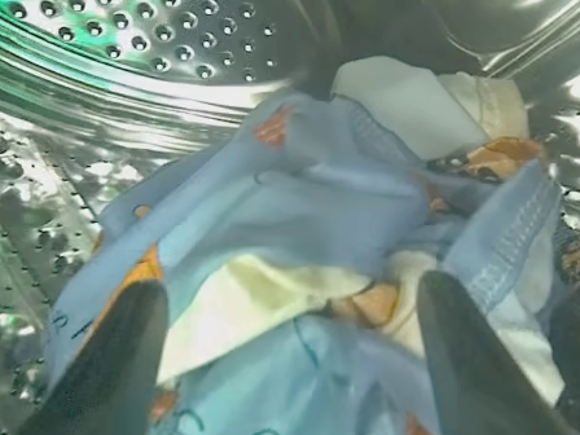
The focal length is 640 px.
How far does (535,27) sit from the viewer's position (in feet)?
1.07

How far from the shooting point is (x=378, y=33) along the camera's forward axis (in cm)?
35.0

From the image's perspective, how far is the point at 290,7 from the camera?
340mm

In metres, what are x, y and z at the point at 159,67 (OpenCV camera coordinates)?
(-0.074, -0.085, 0.360)

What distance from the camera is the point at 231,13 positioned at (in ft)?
1.13

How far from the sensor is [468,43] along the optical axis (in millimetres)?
345

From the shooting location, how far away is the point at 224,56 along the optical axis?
0.36 meters

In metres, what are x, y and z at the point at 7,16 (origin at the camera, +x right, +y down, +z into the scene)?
(-0.150, -0.107, 0.335)

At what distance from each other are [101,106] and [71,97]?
17 mm

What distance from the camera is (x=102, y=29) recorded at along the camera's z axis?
1.133 ft

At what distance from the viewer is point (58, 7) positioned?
337 mm

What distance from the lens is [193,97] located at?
0.37m

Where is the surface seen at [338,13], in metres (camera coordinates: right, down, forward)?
(0.026, -0.112, 0.343)
